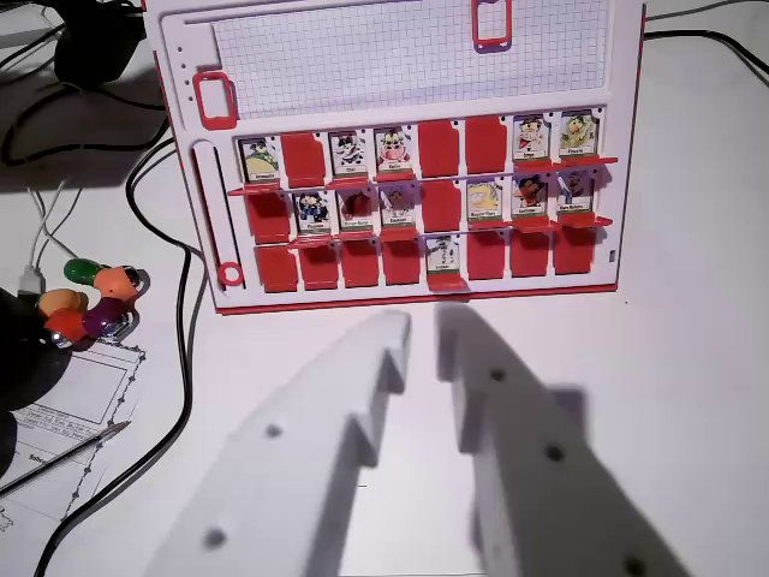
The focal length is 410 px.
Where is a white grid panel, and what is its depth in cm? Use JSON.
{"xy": [361, 55], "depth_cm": 26.5}
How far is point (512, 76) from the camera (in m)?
0.266
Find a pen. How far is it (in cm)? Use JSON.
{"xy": [63, 457], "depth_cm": 29.0}
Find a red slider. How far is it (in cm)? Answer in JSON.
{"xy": [490, 25], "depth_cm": 25.8}
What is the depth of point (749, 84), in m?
0.400
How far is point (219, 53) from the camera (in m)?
0.266
